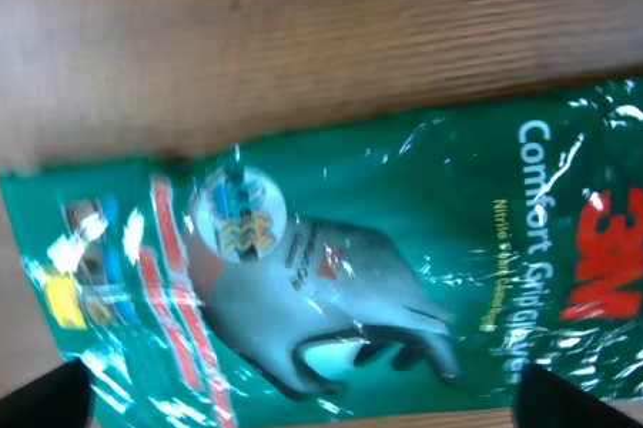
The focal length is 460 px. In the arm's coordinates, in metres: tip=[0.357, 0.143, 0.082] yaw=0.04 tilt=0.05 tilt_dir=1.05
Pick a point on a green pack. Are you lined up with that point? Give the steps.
Green pack: at (331, 274)
Where the gripper would land: (298, 241)
Gap right in the picture: about 0.012 m
Gap up in the picture: about -0.012 m
Picture right, in the arm's axes = (cos(yaw), sin(yaw)) = (cos(0.04), sin(0.04)) = (0.999, 0.040)
Picture up, in the arm's axes = (-sin(yaw), cos(yaw)) = (-0.040, 0.999)
Move = gap right * picture right + gap up * picture up = 0.012 * (0.999, 0.040) + (-0.012) * (-0.040, 0.999) = (0.012, -0.012) m
Goal = tip + move = (0.357, 0.143) + (0.012, -0.012) = (0.369, 0.131) m
Length of the move = sqrt(0.012^2 + (-0.012)^2) = 0.017 m
Lined up (within 0.02 m)? 0.017 < 0.02, so yes
